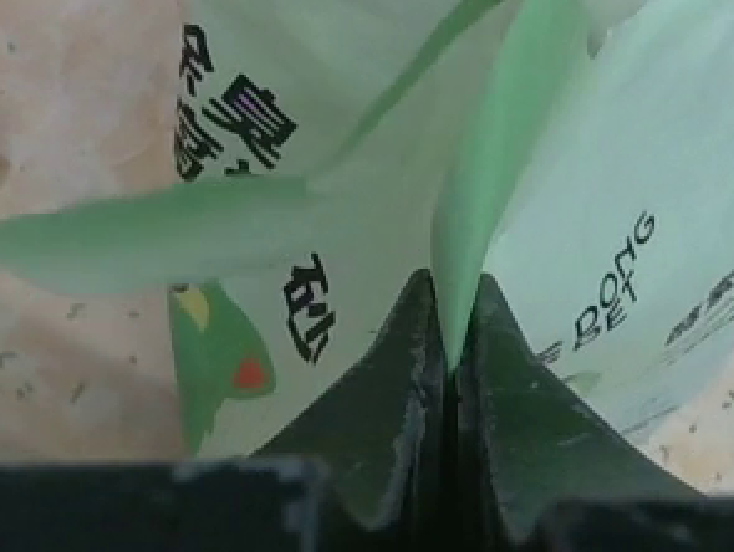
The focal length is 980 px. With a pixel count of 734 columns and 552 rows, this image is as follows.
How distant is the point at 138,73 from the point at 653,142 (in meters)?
0.316

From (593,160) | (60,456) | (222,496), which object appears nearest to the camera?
(222,496)

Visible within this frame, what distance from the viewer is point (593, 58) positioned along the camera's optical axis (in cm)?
16.2

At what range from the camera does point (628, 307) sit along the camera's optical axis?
0.643 ft

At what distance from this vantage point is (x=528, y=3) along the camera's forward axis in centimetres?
13.7

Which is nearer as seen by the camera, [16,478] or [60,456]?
[16,478]

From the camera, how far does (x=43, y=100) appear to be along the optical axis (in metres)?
0.451

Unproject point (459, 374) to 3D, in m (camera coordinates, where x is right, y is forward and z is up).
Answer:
(0.010, 0.109, -0.011)

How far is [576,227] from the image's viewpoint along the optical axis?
17.5 cm

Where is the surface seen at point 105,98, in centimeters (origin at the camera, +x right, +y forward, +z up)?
(-11.8, 44.8, 8.2)

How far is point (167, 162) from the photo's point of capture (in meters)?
0.442

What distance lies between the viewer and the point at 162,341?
17.07 inches

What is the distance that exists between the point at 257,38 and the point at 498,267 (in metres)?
0.078

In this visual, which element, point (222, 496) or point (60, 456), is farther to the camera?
point (60, 456)

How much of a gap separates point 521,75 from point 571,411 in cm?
6.2

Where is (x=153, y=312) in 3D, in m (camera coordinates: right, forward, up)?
(-0.092, 0.436, -0.015)

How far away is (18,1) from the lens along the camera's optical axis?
45.7 cm

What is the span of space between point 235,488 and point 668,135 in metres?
0.167

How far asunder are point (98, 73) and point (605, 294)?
32.6 cm

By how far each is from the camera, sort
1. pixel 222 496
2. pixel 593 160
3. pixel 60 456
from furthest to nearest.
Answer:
pixel 60 456 > pixel 593 160 > pixel 222 496

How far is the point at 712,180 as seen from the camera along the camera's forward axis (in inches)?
7.86

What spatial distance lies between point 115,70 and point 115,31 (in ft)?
0.063

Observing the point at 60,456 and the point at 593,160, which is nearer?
the point at 593,160
